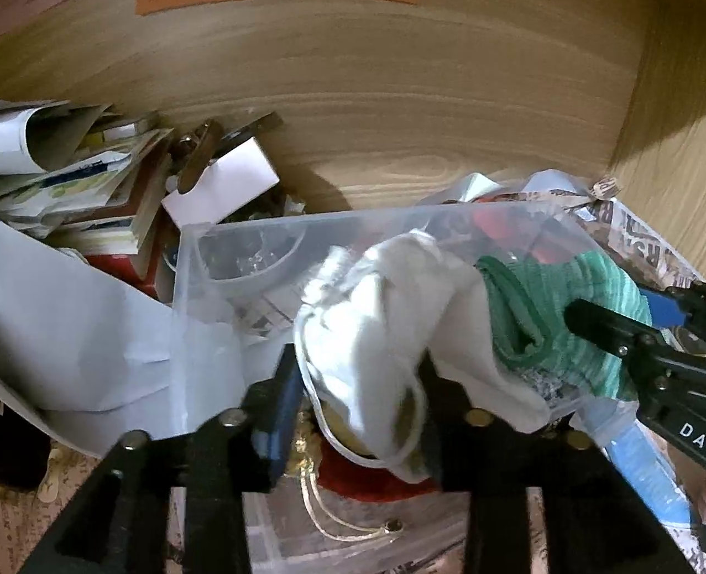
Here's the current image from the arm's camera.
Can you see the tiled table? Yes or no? No
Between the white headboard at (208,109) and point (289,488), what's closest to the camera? White headboard not found
